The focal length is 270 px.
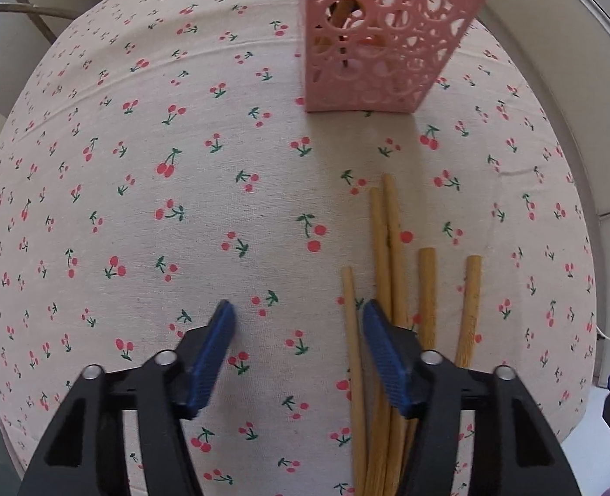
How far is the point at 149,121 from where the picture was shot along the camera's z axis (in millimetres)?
134

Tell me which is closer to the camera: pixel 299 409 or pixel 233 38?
pixel 299 409

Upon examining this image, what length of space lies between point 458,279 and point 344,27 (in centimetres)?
13.1

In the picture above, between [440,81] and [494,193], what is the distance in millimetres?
86

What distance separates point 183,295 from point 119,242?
0.167 ft

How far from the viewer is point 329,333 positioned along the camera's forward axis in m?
0.121

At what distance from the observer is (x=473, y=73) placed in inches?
5.77

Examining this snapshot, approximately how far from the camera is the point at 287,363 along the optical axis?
0.389ft

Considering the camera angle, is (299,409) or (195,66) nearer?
(299,409)

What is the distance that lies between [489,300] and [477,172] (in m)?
0.076

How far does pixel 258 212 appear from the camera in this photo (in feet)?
0.419

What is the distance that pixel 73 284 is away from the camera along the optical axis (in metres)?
0.119

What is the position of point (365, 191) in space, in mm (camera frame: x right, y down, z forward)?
(30, -28, 130)

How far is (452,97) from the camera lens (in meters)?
0.141

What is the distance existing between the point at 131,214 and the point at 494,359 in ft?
0.738

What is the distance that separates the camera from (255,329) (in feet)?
0.395

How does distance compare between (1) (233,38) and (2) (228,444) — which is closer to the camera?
(2) (228,444)

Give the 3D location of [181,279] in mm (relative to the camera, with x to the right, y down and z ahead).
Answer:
(-61, 16, 122)

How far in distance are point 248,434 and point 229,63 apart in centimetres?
22.0

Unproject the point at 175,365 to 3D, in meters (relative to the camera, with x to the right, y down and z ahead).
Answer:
(-0.040, 0.037, 0.071)

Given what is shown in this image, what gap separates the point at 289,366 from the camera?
118 mm
